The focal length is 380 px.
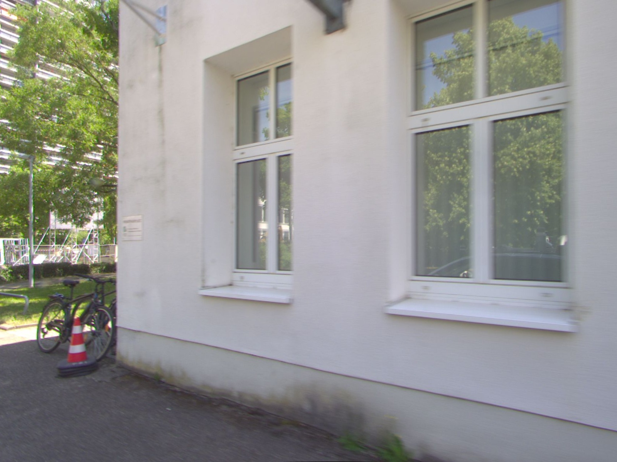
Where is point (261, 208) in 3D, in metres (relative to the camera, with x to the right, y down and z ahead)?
(-0.57, -0.26, 4.65)

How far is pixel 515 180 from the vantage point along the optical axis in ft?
9.91

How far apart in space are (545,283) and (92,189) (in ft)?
71.9

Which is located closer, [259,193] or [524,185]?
[524,185]

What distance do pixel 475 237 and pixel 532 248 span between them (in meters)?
0.53

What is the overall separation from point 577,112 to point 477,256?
4.28 feet

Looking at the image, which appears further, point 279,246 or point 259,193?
point 259,193

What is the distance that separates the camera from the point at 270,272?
4548mm

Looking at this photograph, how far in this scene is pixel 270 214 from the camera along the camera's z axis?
458 centimetres

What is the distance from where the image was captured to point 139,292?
4512mm

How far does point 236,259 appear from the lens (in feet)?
13.5

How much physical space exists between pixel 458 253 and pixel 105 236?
68.9m

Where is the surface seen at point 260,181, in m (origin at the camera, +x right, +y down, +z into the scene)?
(-0.68, -0.68, 5.51)

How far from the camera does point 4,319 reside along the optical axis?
7.52 metres

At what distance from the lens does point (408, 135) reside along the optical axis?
10.0ft

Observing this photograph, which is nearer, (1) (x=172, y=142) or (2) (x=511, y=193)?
(2) (x=511, y=193)

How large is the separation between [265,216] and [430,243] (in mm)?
2031

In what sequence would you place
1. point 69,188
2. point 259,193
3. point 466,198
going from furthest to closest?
point 69,188, point 259,193, point 466,198

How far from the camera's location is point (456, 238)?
3.29m

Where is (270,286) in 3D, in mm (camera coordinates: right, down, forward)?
(-379, 546, 3871)

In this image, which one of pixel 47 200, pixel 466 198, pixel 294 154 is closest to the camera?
pixel 466 198

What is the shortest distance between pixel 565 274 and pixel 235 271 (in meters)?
3.12

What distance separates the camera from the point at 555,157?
9.44ft
